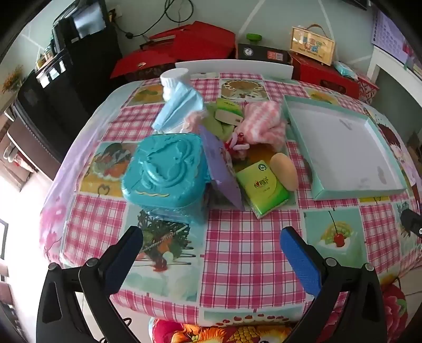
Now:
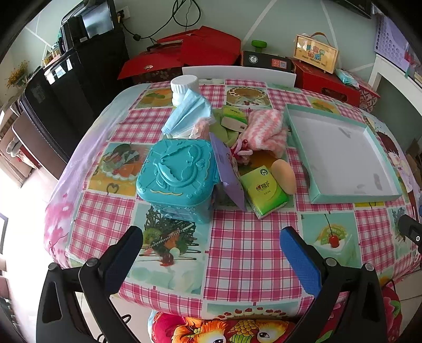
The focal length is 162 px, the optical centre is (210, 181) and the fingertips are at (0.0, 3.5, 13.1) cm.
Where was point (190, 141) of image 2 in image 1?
[178, 136]
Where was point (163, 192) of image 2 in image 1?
[149, 193]
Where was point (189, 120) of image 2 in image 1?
[180, 115]
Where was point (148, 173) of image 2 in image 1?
[133, 173]
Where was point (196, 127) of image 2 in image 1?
[187, 121]
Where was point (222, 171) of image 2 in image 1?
[213, 168]
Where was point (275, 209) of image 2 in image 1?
[276, 207]
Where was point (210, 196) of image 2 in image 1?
[201, 196]
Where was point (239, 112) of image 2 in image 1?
[233, 104]
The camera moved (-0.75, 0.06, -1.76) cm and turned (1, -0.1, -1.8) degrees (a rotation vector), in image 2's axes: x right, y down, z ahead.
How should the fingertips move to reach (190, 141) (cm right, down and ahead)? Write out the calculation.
Match in image 1: (178, 136)
Lens distortion: small
Without the rotation = (178, 136) rotated by (-1, 0.1, 1.8) degrees = (180, 138)
Parallax in x = 180 - 190 = -10 px
Pixels from centre = 180 - 210 = -30 px
Depth = (focal length * move right - pixels from centre * move ahead) / parallax = (162 * (-0.75) - (-30) * (-1.76)) / (-10) = (-121.5 - 52.8) / (-10) = -174.3 / (-10) = 17.4 cm
Right of the camera = (x - centre x) * depth / focal length = (190 - 210) * 17.4 / 162 = -2.1 cm
Down from the camera = (y - centre y) * depth / focal length = (141 - 181) * 17.4 / 162 = -4.3 cm
From the fingertips = (right, down, depth) - fingertips = (-2.1, -4.3, 17.4) - (0.0, 3.5, 13.1) = (-2.1, -7.8, 4.3) cm
Would the fingertips close on that exact spot? no
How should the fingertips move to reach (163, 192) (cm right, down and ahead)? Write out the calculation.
Match in image 1: (149, 193)
Lens distortion: too large to triangulate
Depth by eye ≈ 14.5 cm
Right of the camera = (x - centre x) * depth / focal length = (163 - 210) * 14.5 / 162 = -4.2 cm
Down from the camera = (y - centre y) * depth / focal length = (192 - 181) * 14.5 / 162 = 1.0 cm
From the fingertips = (right, down, depth) - fingertips = (-4.2, 1.0, 14.5) - (0.0, 3.5, 13.1) = (-4.2, -2.5, 1.4) cm
Would the fingertips close on that exact spot? no
